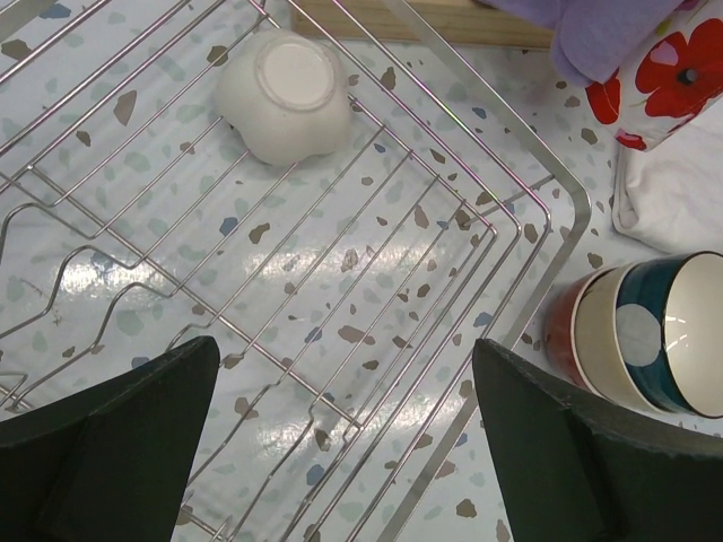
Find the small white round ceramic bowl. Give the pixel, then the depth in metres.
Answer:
(281,96), 0.283 metres

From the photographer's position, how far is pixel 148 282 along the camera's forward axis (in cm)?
30.7

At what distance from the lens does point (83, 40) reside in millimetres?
311

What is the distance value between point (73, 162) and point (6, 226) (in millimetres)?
59

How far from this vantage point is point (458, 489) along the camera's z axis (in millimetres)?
360

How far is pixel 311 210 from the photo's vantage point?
34.4cm

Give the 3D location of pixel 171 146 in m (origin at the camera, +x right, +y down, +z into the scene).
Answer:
(-0.145, -0.094, 0.322)

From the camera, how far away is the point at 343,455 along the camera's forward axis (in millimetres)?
332

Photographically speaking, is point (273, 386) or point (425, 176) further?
point (425, 176)

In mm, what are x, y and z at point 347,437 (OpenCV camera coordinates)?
(-16, 125, 338)

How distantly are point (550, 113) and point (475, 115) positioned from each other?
0.285 feet

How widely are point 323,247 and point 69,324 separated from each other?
0.182 meters

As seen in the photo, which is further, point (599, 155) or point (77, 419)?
point (599, 155)

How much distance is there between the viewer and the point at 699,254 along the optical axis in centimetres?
29.6

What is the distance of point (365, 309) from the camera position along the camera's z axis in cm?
35.3

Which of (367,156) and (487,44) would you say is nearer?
(367,156)

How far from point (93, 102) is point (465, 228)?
30.4cm

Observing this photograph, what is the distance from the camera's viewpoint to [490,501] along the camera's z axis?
1.206 ft
